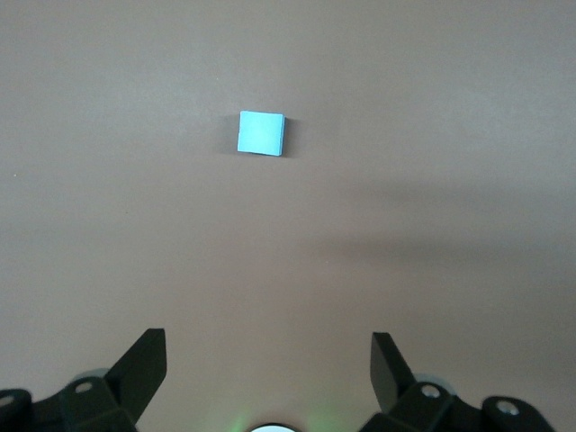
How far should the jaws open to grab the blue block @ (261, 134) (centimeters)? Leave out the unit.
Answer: 6.2
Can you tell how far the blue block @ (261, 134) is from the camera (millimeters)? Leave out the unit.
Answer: 502
